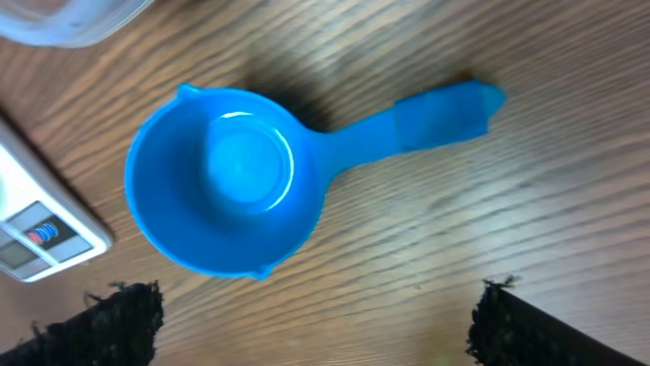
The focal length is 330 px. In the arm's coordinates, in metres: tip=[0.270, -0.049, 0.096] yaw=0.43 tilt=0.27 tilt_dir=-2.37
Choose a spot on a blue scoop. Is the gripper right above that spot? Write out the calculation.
Blue scoop: pixel (231, 169)
Spot straight below the gripper: (370, 154)
Offset right in the image ≈ -0.071 m
Offset up in the image ≈ -0.005 m
Image right, in the arm's axes = (cos(yaw), sin(yaw)) = (cos(0.43), sin(0.43)) = (0.909, 0.417)
Image up, in the arm's axes = (-sin(yaw), cos(yaw)) = (-0.417, 0.909)
Move = offset right × image right + offset up × image up = -0.071 × (0.909, 0.417) + (-0.005) × (-0.417, 0.909) = (-0.062, -0.034) m
Target = tip + move = (0.270, -0.049) + (-0.062, -0.034) = (0.208, -0.083) m
Length of the move = √((-0.062)² + (-0.034)²) = 0.071 m
Lined up (within 0.02 m)? 0.071 ≥ 0.02, so no
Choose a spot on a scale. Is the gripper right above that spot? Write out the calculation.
Scale: pixel (53, 237)
Spot straight below the gripper: (370, 154)
Offset right in the image ≈ -0.255 m
Offset up in the image ≈ -0.101 m
Image right, in the arm's axes = (cos(yaw), sin(yaw)) = (cos(0.43), sin(0.43)) = (0.909, 0.417)
Image up, in the arm's axes = (-sin(yaw), cos(yaw)) = (-0.417, 0.909)
Move = offset right × image right + offset up × image up = -0.255 × (0.909, 0.417) + (-0.101) × (-0.417, 0.909) = (-0.190, -0.198) m
Target = tip + move = (0.270, -0.049) + (-0.190, -0.198) = (0.080, -0.247) m
Length of the move = √((-0.190)² + (-0.198)²) = 0.274 m
Lined up (within 0.02 m)? 0.274 ≥ 0.02, so no
